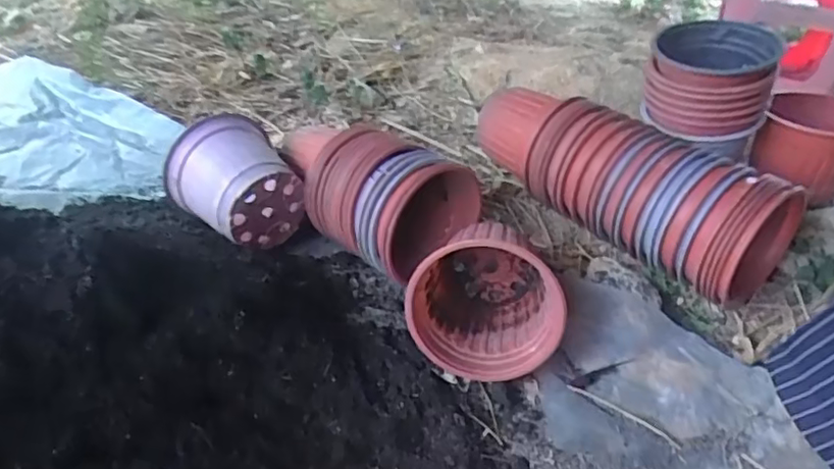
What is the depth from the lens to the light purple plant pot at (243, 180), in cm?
88.6
